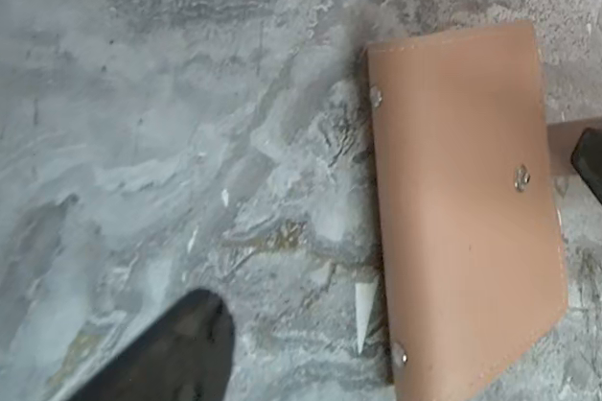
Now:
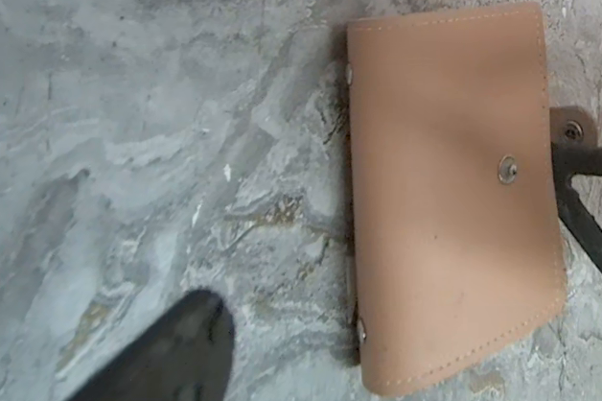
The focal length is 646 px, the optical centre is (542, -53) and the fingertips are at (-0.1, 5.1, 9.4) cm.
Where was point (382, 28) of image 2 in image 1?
[383, 46]
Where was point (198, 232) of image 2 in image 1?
[194, 259]
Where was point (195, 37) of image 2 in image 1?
[189, 60]
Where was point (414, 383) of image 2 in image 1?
out of view
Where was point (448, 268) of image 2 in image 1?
[468, 286]
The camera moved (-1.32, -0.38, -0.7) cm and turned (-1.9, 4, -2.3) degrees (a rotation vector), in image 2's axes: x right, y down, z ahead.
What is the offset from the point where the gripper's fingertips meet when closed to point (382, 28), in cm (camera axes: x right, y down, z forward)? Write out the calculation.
Same point in image 1: (383, 46)
Lens distortion: small
Without the rotation = (383, 46) rotated by (1.9, -4, 2.3) degrees = (332, 18)
Parallax in x = 332 − 382 = -50 px
Pixels from centre = 332 − 542 = -210 px
Depth = (focal length × move right − pixels from centre × move ahead) / parallax = (646 × (-1.32) − (-210) × (-0.7)) / (-50) = (-852.72 − 147) / (-50) = -999.72 / (-50) = 20.0 cm
Right of the camera ≈ -5.0 cm
Down from the camera ≈ 2.3 cm
From the fingertips = (right, down, depth) − fingertips = (-5.0, 2.3, 20.0) − (-0.1, 5.1, 9.4) = (-4.9, -2.8, 10.6) cm
Between the fingers? no
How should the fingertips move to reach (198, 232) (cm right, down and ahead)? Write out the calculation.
Same point in image 1: (194, 259)
Lens distortion: small
Without the rotation = (194, 259) rotated by (1.9, -4, 2.3) degrees = (127, 230)
Parallax in x = 127 − 198 = -71 px
Pixels from centre = 127 − 542 = -415 px
Depth = (focal length × move right − pixels from centre × move ahead) / parallax = (646 × (-1.32) − (-415) × (-0.7)) / (-71) = (-852.72 − 290.5) / (-71) = -1143.22 / (-71) = 16.1 cm
Right of the camera ≈ -8.6 cm
Down from the camera ≈ 6.6 cm
From the fingertips = (right, down, depth) − fingertips = (-8.6, 6.6, 16.1) − (-0.1, 5.1, 9.4) = (-8.5, 1.5, 6.7) cm
Between the fingers? no
